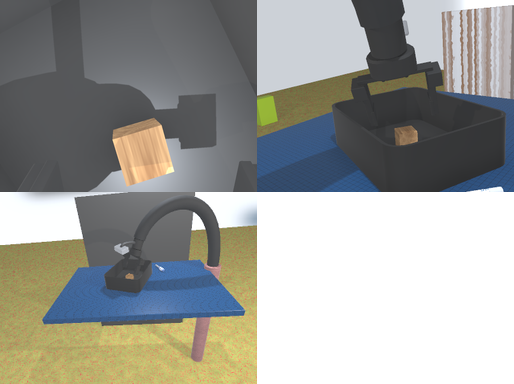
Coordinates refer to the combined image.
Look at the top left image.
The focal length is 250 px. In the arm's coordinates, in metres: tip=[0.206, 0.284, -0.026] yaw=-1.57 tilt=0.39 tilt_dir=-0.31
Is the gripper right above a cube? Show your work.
Cube: pixel (142, 151)
Going straight down, the gripper lands at: (142, 163)
Gap right in the image ≈ -0.001 m
Gap up in the image ≈ 0.008 m
Image right, in the arm's axes = (cos(yaw), sin(yaw)) = (cos(-1.57), sin(-1.57)) = (0.001, -1.000)
Image up, in the arm's axes = (-sin(yaw), cos(yaw)) = (1.000, 0.001)
Move = gap right · image right + gap up · image up = -0.001 · (0.001, -1.000) + 0.008 · (1.000, 0.001) = (0.008, 0.001) m
New position = tip + move = (0.206, 0.284) + (0.008, 0.001) = (0.214, 0.285) m
Distance to move = √(0.008² + 0.001²) = 0.008 m
Lined up (within 0.02 m)? 0.008 < 0.02, so yes
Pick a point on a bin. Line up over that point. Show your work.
Bin: pixel (140, 76)
Going straight down, the gripper lands at: (142, 163)
Gap right in the image ≈ 0.001 m
Gap up in the image ≈ 0.054 m
Image right, in the arm's axes = (cos(yaw), sin(yaw)) = (cos(-1.57), sin(-1.57)) = (0.001, -1.000)
Image up, in the arm's axes = (-sin(yaw), cos(yaw)) = (1.000, 0.001)
Move = gap right · image right + gap up · image up = 0.001 · (0.001, -1.000) + 0.054 · (1.000, 0.001) = (0.054, -0.001) m
New position = tip + move = (0.206, 0.284) + (0.054, -0.001) = (0.260, 0.283) m
Distance to move = √(0.054² + (-0.001)²) = 0.054 m
Lined up already (within 0.02 m)? 0.054 ≥ 0.02, so no
